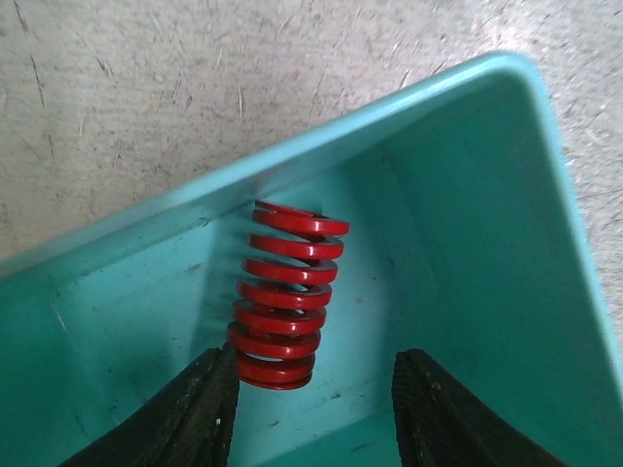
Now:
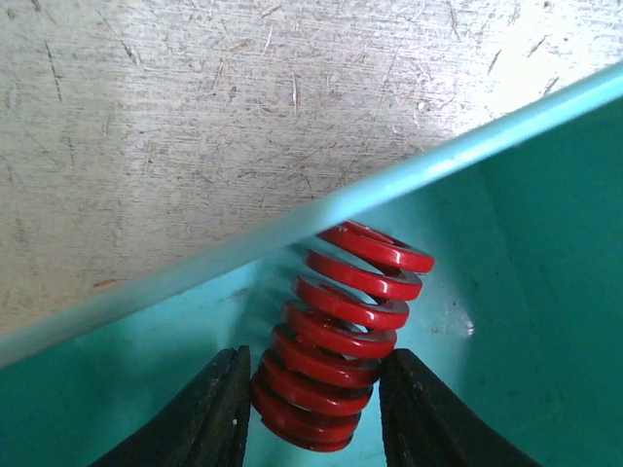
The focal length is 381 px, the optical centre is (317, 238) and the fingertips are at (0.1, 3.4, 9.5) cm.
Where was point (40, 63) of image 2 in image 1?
[26, 73]
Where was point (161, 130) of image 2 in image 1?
[128, 131]
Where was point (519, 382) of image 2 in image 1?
[430, 347]
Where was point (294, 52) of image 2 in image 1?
[240, 69]
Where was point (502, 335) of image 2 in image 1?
[415, 306]
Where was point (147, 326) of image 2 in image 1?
[115, 297]
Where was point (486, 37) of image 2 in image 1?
[396, 61]
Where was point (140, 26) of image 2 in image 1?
[112, 45]
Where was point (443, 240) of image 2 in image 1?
[364, 224]
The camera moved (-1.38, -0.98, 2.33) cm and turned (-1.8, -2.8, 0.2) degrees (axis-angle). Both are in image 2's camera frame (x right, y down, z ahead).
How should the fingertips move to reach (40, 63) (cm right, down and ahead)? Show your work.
Same point in image 1: (26, 73)
Lens distortion: small
With the camera's turn undone = (26, 73) rotated by (1.8, 2.8, -0.2) degrees = (50, 66)
Parallax in x = 50 - 40 = 10 px
Pixels from centre = 50 - 317 = -267 px
Depth = (focal length * move right - pixels from centre * move ahead) / parallax = (381 * (-1.38) - (-267) * 2.33) / 10 = (-525.78 - (-622.11)) / 10 = 96.33 / 10 = 9.6 cm
Right of the camera: about -7.1 cm
Down from the camera: about -4.5 cm
Offset = (right, down, depth) - fingertips = (-7.1, -4.5, 9.6) - (0.1, 3.4, 9.5) = (-7.2, -7.9, 0.1) cm
Would closing now pinch that exact spot? no
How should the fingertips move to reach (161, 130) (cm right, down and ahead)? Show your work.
Same point in image 1: (128, 131)
Lens distortion: small
With the camera's turn undone = (128, 131) rotated by (1.8, 2.8, -0.2) degrees = (149, 121)
Parallax in x = 149 - 161 = -12 px
Pixels from centre = 149 - 317 = -168 px
Depth = (focal length * move right - pixels from centre * move ahead) / parallax = (381 * (-1.38) - (-168) * 2.33) / (-12) = (-525.78 - (-391.44)) / (-12) = -134.34 / (-12) = 11.2 cm
Right of the camera = (x - centre x) * depth / focal length = (161 - 317) * 11.2 / 381 = -4.6 cm
Down from the camera = (y - centre y) * depth / focal length = (130 - 238) * 11.2 / 381 = -3.2 cm
Offset = (right, down, depth) - fingertips = (-4.6, -3.2, 11.2) - (0.1, 3.4, 9.5) = (-4.7, -6.6, 1.7) cm
Would closing now pinch that exact spot? no
